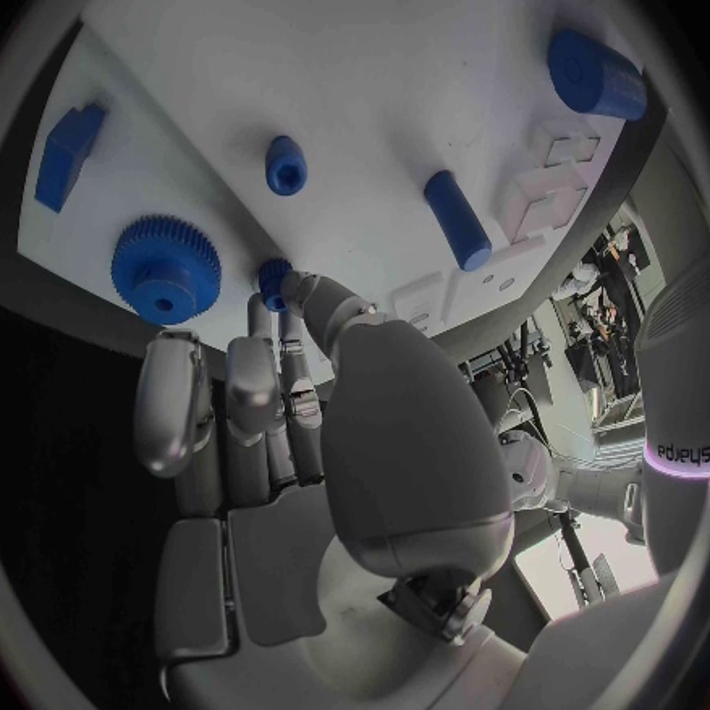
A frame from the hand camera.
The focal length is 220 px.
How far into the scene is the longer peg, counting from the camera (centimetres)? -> 7.6 centimetres.
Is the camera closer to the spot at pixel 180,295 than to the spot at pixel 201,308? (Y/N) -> Y.
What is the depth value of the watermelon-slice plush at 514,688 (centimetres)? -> No watermelon-slice plush in this image.
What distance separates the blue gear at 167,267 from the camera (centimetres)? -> 7.2 centimetres.
